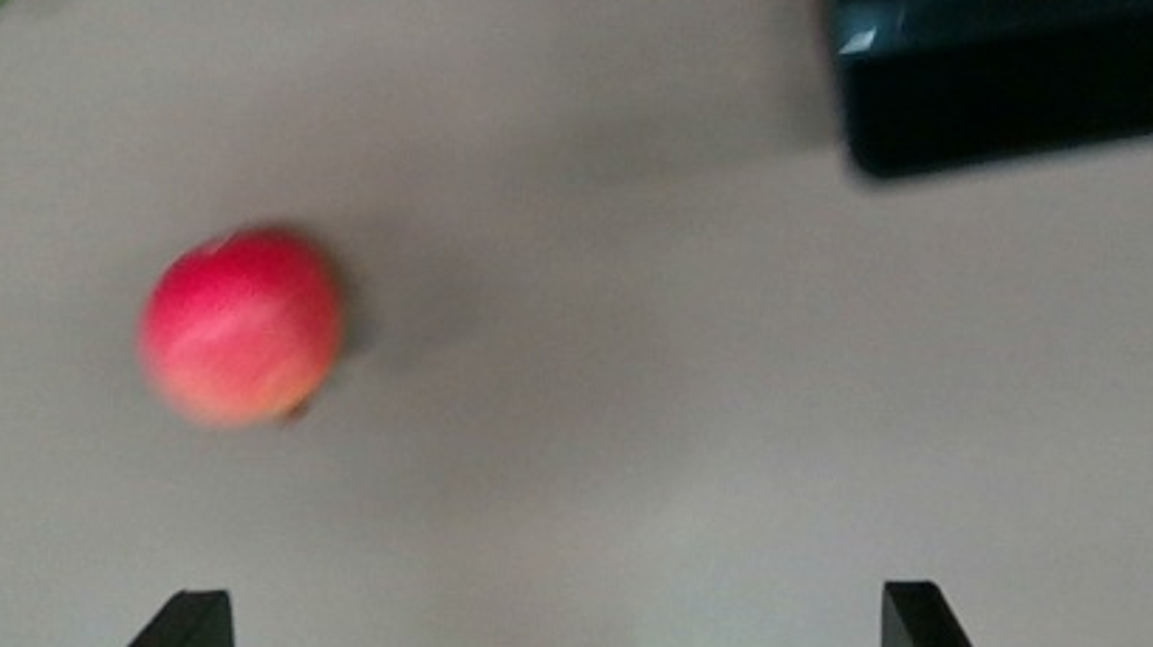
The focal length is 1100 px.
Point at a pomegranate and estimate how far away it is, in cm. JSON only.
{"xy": [244, 326], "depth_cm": 43.5}
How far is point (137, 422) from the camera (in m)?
0.530
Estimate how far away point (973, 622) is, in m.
0.604
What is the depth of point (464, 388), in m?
0.525
